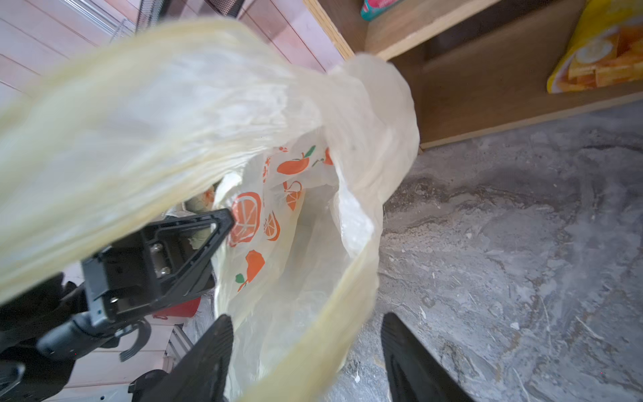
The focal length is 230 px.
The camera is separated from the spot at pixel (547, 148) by 235 mm.
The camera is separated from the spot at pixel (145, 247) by 187 mm.
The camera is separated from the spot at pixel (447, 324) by 243 mm.
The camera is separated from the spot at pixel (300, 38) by 560 mm.
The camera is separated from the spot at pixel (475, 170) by 276 mm.
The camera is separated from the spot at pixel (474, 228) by 256 mm.
